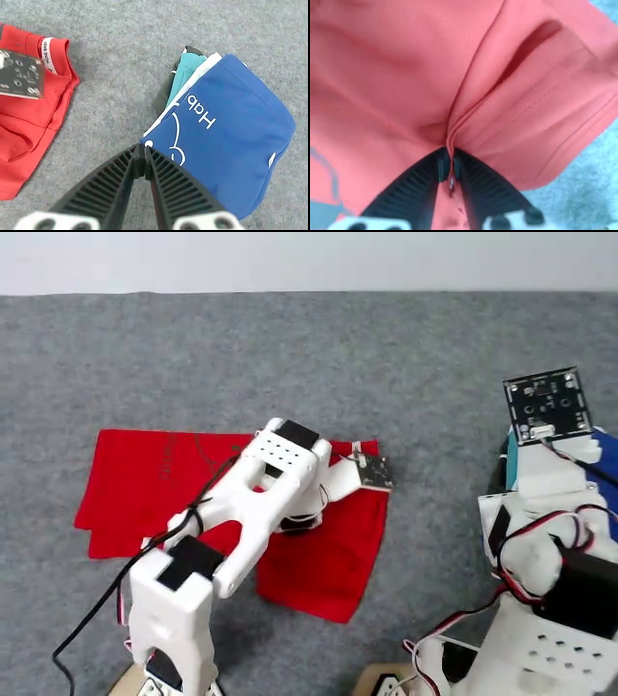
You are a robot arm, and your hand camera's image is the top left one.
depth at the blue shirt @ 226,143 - 27.5 cm
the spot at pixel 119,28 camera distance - 33.6 cm
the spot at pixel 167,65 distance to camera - 34.8 cm
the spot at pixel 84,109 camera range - 30.1 cm
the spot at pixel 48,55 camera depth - 27.0 cm
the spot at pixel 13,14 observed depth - 29.5 cm
